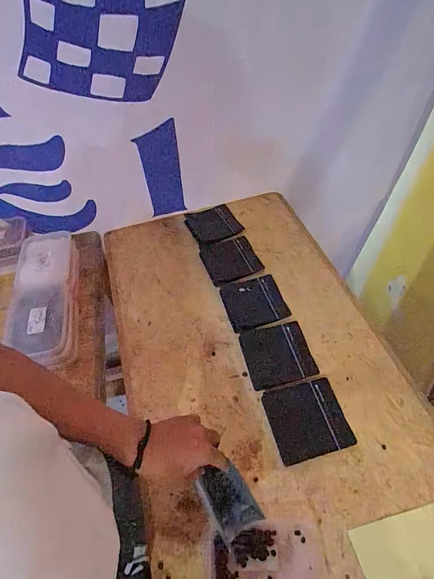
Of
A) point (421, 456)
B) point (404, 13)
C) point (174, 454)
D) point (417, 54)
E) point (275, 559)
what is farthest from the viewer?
point (417, 54)

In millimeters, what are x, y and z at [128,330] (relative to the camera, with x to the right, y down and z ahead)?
(-214, 98, 785)

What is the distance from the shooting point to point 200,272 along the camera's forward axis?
0.890m

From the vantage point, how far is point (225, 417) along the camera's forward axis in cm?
65.3

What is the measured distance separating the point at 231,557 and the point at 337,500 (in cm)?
20.0

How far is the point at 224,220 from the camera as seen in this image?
0.988 metres

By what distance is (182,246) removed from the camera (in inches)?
37.24

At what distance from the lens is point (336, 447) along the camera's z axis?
0.613 meters

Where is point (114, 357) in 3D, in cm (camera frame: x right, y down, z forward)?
(-23.2, 15.4, 73.6)

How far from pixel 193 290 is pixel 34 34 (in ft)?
1.902

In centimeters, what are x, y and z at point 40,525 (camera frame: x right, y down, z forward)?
(-14.3, 19.1, 26.3)

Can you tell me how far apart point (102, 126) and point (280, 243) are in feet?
1.765

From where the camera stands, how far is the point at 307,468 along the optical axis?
23.51 inches

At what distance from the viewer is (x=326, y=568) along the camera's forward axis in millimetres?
510

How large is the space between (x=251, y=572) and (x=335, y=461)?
22.8 cm

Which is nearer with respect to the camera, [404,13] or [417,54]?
[404,13]

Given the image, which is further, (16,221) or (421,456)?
(16,221)

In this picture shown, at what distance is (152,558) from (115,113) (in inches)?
32.68

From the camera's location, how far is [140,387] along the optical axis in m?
0.693

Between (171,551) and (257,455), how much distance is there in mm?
205

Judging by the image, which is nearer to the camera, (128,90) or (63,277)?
(128,90)

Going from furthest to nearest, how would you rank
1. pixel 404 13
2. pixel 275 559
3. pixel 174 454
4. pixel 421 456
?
pixel 404 13
pixel 421 456
pixel 275 559
pixel 174 454

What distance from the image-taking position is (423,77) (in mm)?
830
